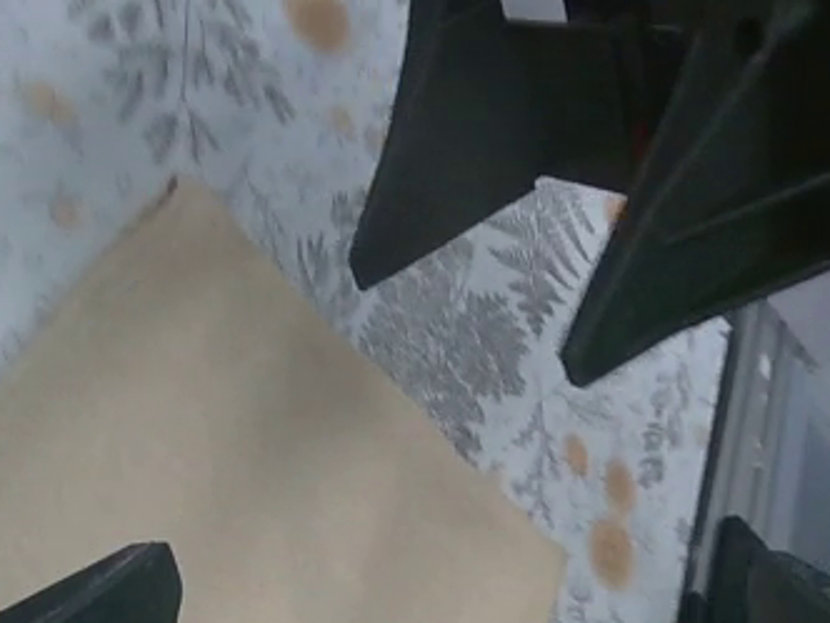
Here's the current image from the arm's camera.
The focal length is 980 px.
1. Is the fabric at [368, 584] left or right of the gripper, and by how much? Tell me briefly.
Should be 4.0 cm left.
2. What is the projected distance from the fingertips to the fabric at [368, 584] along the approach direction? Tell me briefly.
13.1 cm in the pointing direction.
